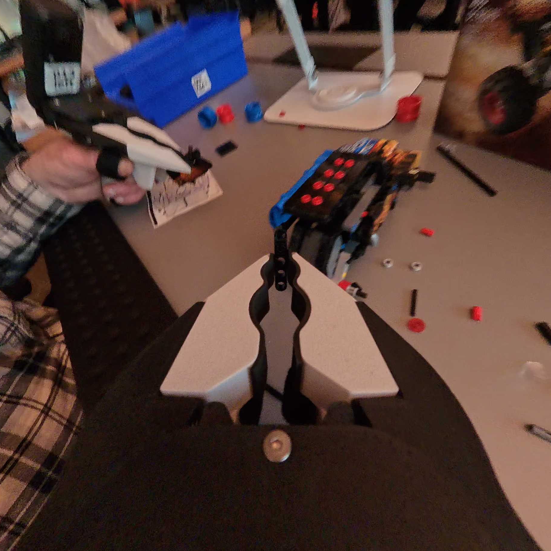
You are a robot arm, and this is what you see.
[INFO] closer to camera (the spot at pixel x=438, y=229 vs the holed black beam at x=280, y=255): the holed black beam at x=280, y=255
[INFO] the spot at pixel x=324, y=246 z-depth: 17.5 cm
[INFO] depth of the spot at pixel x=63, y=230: 35.4 cm
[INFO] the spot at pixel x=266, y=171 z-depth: 34.9 cm
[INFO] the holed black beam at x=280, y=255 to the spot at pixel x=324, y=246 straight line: 5.1 cm
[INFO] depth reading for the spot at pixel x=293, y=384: 18.2 cm
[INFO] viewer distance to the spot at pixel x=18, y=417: 20.0 cm
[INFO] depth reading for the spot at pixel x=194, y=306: 9.3 cm
